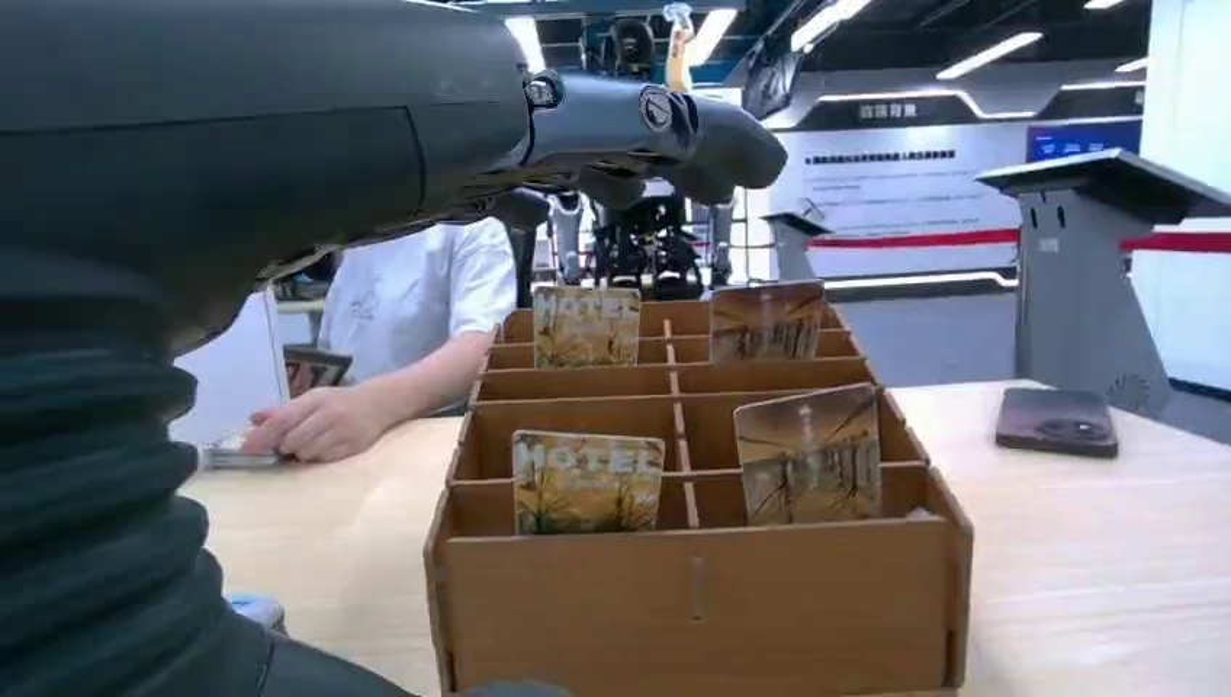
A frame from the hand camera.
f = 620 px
### is the card at pixel (587, 475) over 10 cm wide
No.

### What's the z-distance of the box at pixel (712, 606) from the camera? Tell me briefly.
24.2 cm, roughly.

### distance from camera to the card at pixel (587, 475)? Tell me briefly.
23.5 cm from the camera.

